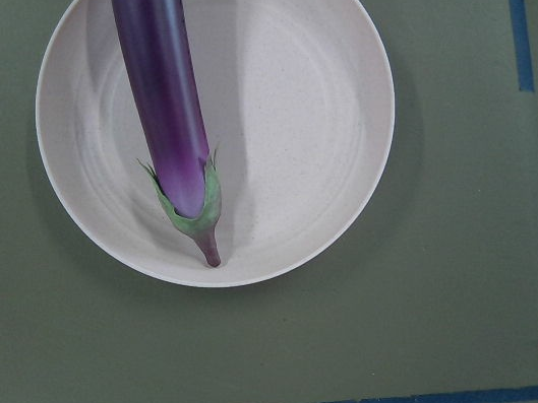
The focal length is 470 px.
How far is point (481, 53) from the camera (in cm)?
32.6
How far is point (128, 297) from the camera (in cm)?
32.6
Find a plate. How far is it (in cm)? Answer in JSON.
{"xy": [293, 74], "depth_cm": 32.4}
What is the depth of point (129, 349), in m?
0.33
